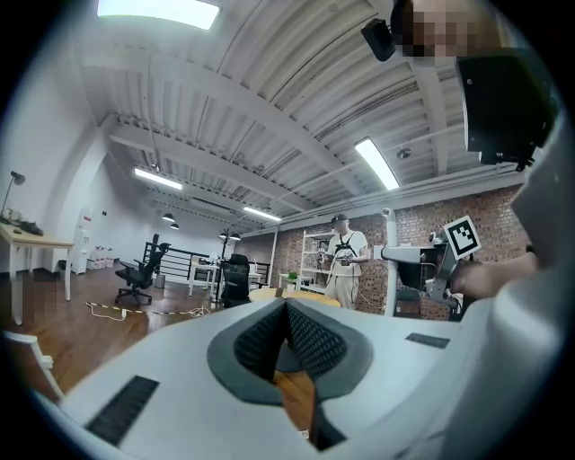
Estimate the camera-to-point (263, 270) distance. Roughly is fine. 6.3 meters from the camera.
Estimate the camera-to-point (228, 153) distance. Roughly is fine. 2.7 meters from the camera.
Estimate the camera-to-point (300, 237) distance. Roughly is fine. 5.2 meters from the camera.
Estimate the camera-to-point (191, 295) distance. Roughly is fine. 3.0 meters from the camera.
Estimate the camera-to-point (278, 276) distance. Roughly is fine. 5.6 meters from the camera.
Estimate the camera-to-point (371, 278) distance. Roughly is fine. 2.9 meters from the camera.
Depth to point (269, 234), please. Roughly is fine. The depth is 6.9 meters.
